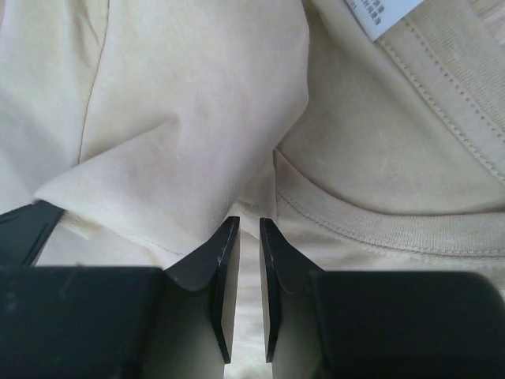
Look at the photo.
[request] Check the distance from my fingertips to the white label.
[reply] around 9.9 cm
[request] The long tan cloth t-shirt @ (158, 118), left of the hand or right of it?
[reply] left
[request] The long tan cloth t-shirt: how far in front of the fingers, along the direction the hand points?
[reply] around 4.7 cm
